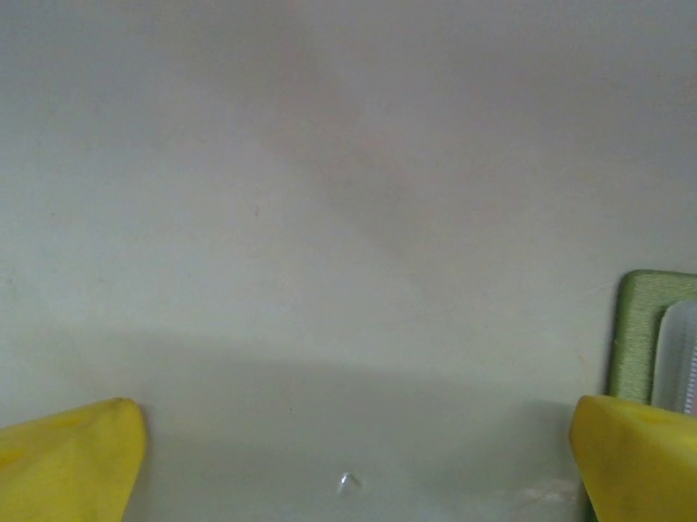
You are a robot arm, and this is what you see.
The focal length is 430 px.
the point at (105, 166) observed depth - 94 millimetres.
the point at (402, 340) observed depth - 97 millimetres.
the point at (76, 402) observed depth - 96 millimetres.
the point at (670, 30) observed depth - 94 millimetres.
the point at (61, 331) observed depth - 95 millimetres.
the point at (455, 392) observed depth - 98 millimetres.
